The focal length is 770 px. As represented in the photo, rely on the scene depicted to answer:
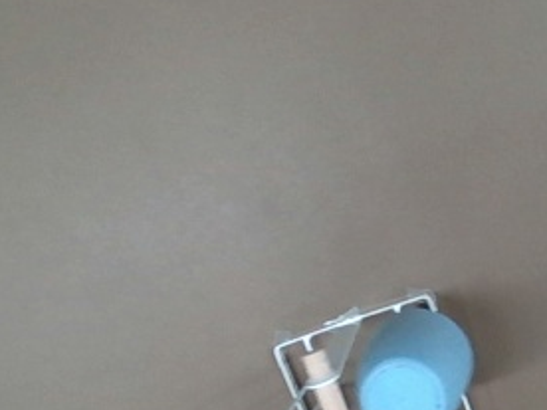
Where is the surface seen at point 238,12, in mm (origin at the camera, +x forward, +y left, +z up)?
(618, 25, 145)

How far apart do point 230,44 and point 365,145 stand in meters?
0.130

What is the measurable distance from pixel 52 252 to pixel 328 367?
31.5 cm

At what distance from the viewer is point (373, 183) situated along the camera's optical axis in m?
0.601

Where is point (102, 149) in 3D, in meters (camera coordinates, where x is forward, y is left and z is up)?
(0.647, 0.138, 0.043)

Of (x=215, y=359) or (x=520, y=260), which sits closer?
(x=520, y=260)

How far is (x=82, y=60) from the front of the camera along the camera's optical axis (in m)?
0.647

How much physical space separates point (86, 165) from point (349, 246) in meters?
0.226

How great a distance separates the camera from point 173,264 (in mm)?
640

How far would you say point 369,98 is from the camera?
0.599m

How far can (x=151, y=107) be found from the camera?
2.088 feet

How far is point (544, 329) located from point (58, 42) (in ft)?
1.467

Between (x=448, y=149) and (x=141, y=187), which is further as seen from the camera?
(x=141, y=187)

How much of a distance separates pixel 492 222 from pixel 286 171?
165 millimetres

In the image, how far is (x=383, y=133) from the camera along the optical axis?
59.8 centimetres

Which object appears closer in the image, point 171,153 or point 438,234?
point 438,234

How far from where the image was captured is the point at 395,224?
0.599 m

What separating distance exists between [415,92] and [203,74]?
0.544 feet

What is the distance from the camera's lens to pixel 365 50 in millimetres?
598

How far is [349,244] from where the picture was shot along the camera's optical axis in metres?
0.608

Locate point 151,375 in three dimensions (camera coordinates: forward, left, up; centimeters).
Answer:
(64.9, 10.3, -14.5)
